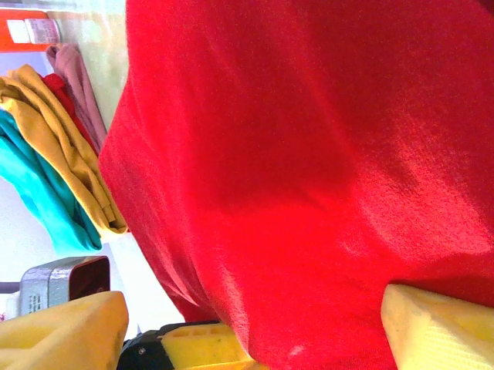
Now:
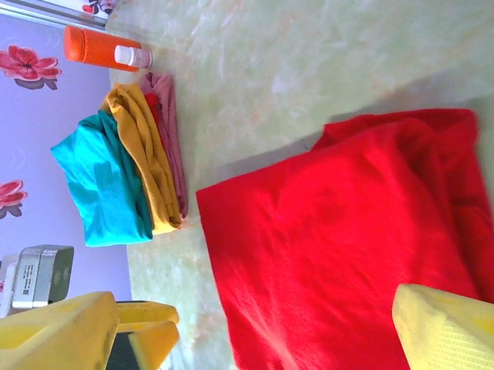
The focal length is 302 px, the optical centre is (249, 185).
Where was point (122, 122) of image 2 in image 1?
[21, 120]
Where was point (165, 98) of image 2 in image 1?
[73, 75]
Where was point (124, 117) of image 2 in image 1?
[22, 112]
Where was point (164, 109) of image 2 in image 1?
[75, 90]
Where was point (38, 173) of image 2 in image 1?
out of view
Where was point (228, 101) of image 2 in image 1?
[123, 62]
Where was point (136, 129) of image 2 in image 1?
[43, 124]
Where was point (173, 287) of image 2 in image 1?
[150, 291]
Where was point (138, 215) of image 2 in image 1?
[78, 225]
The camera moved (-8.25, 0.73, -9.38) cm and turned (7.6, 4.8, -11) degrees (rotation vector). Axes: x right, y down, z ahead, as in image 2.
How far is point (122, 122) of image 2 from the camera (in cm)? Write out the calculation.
Same point in image 1: (21, 120)
Lens distortion: small
Corrected for the turn = (21, 120) rotated by (-7.6, -4.8, 11) degrees = (0, 112)
Parallax in x = 0 - 122 = -122 px
Pixels from centre = 0 - 249 = -249 px
Depth = (focal length * move right - pixels from centre * move ahead) / parallax = (302 * (-8.25) - (-249) * (-9.38)) / (-122) = (-2491.5 - 2335.62) / (-122) = -4827.12 / (-122) = 39.6 cm
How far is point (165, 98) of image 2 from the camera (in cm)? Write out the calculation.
Same point in image 1: (73, 75)
Lens distortion: small
Corrected for the turn = (73, 75) rotated by (-7.6, -4.8, 11) degrees = (68, 81)
Parallax in x = 68 - 165 = -97 px
Pixels from centre = 68 - 249 = -181 px
Depth = (focal length * move right - pixels from centre * move ahead) / parallax = (302 * (-8.25) - (-181) * (-9.38)) / (-97) = (-2491.5 - 1697.78) / (-97) = -4189.28 / (-97) = 43.2 cm
